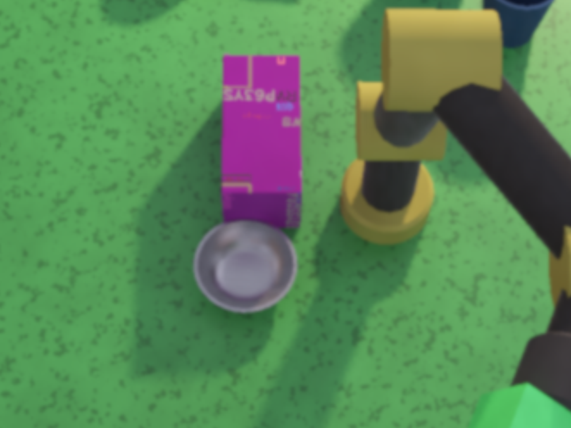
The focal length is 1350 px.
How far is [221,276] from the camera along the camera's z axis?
1232 millimetres

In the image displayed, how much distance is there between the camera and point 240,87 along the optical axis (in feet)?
4.05

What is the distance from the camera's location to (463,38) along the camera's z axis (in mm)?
836

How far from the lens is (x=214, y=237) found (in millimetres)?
1231

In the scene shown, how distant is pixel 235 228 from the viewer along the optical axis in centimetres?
123.7
